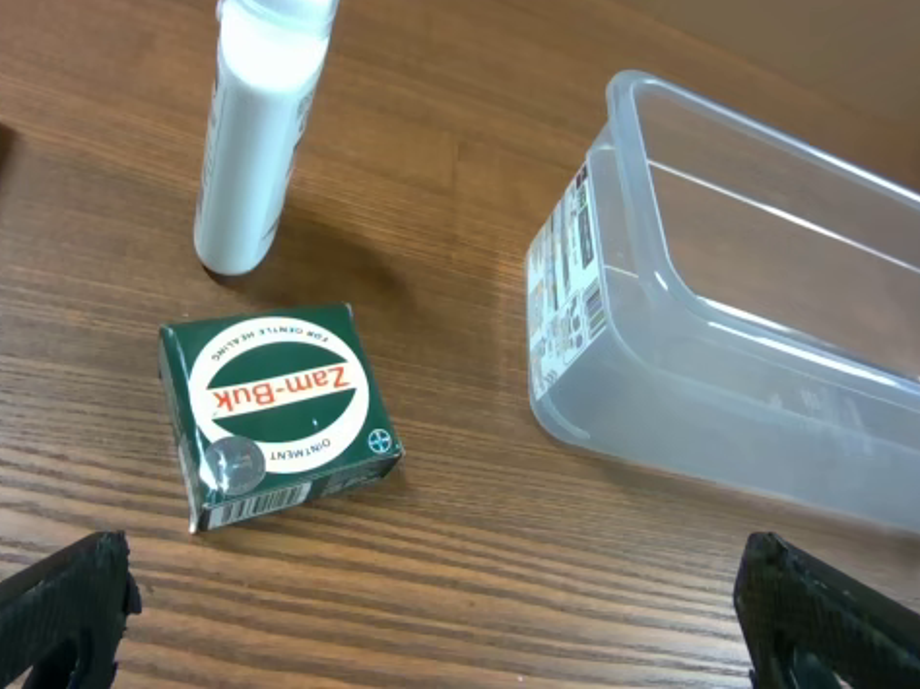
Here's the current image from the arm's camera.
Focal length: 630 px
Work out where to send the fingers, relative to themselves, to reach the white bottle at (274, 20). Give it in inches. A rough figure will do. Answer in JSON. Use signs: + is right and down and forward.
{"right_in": -2, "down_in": -3, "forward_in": 5}
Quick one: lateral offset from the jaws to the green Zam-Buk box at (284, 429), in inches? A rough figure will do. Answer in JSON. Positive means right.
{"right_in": -2}
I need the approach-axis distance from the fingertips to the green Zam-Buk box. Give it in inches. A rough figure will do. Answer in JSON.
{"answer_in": 3}
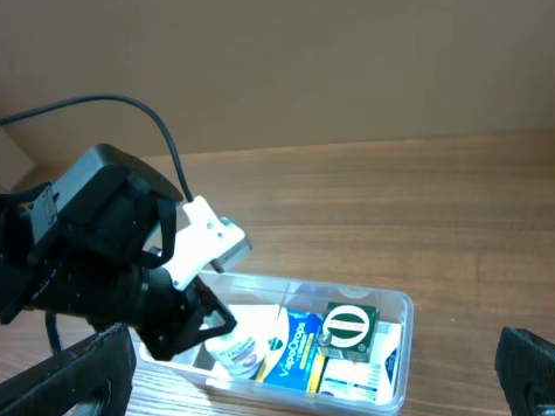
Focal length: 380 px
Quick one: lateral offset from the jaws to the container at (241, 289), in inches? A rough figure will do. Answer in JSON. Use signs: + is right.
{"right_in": -5}
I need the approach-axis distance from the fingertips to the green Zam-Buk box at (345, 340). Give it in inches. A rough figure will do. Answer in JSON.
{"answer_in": 10}
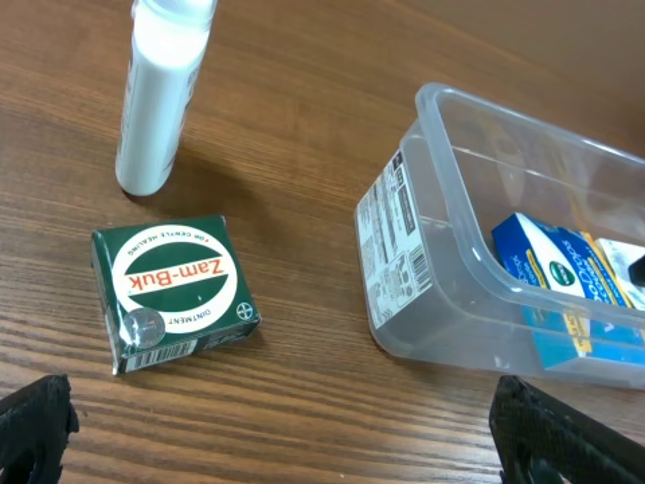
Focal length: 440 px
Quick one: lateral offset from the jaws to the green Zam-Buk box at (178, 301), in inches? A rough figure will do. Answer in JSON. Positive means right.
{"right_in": -2}
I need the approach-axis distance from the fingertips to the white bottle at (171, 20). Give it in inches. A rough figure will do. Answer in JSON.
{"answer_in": 5}
